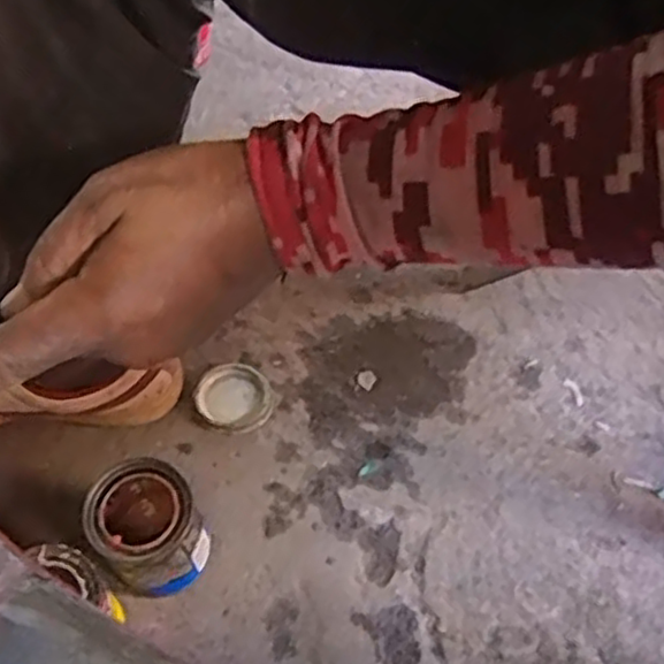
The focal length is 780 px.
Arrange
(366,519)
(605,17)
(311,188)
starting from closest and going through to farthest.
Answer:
(311,188), (605,17), (366,519)

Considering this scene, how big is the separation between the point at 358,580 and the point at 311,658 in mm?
63

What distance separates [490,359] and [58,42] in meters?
0.433

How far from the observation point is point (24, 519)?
0.556 metres

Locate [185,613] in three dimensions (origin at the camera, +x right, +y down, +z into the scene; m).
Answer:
(-0.102, 0.197, 0.525)

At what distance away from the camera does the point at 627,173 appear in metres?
0.245

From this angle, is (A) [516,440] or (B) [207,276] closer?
(B) [207,276]

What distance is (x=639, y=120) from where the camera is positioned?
24.1 centimetres

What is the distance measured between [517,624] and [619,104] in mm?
388

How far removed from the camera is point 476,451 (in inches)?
23.84

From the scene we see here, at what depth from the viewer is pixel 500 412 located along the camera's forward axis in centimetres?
63.0

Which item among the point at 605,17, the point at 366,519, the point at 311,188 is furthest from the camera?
the point at 366,519

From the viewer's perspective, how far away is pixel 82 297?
0.274 meters

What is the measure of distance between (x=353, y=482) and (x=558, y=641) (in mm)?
171

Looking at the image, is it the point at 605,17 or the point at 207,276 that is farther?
the point at 605,17

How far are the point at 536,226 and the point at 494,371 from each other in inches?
15.83

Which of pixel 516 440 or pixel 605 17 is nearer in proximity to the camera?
pixel 605 17

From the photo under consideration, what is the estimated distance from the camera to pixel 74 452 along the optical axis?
0.591 m

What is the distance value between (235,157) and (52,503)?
38.5 cm

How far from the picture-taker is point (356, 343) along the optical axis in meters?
0.660

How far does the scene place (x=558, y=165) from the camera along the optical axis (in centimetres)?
25.3

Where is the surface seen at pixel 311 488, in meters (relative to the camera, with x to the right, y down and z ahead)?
(-0.017, 0.119, 0.583)

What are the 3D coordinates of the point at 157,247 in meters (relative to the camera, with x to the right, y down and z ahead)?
(-0.063, -0.030, 0.275)
